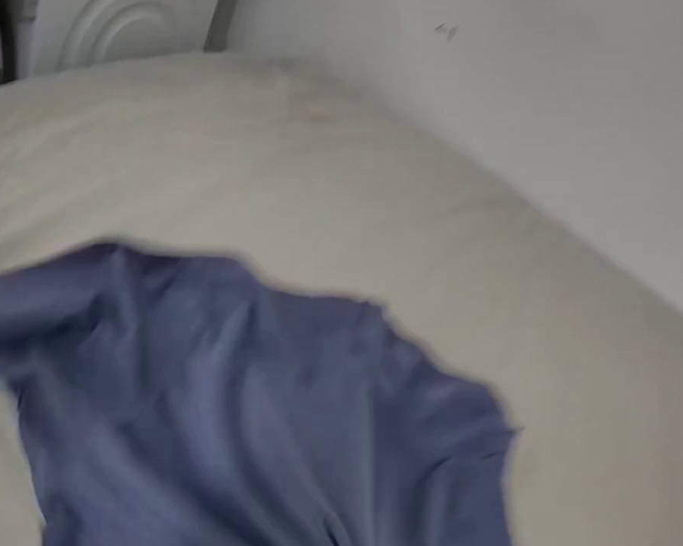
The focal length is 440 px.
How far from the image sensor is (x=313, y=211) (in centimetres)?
51.1

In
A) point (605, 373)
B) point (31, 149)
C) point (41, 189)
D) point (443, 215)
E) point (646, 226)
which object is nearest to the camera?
point (41, 189)

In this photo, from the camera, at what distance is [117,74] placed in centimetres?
70.7

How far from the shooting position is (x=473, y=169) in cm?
106.0

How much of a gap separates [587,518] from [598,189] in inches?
35.06

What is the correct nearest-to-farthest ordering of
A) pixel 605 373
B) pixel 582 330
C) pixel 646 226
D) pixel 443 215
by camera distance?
pixel 605 373, pixel 582 330, pixel 443 215, pixel 646 226

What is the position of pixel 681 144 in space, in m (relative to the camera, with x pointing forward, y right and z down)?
(0.826, 0.788, -0.369)

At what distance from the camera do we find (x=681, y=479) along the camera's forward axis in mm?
406

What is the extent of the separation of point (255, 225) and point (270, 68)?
0.76 m

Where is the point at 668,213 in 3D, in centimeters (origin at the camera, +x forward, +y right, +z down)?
(89.2, 79.4, -20.2)

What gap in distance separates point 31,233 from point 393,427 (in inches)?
13.62

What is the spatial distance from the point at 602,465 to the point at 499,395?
14.9 centimetres

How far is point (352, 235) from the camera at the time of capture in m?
0.50

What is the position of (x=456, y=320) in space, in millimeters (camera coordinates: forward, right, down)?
(446, 120, 48)

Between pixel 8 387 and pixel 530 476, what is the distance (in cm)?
40.0

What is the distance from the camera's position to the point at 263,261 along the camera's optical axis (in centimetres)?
40.2

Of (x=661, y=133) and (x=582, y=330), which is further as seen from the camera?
(x=661, y=133)

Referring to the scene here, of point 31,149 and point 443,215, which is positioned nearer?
point 31,149

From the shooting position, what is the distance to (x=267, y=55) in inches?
48.23

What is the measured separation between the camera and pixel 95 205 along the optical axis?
1.258ft

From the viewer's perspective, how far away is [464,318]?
1.502 ft

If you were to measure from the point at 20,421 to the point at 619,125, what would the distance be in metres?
1.18

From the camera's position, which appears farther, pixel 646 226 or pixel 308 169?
pixel 646 226
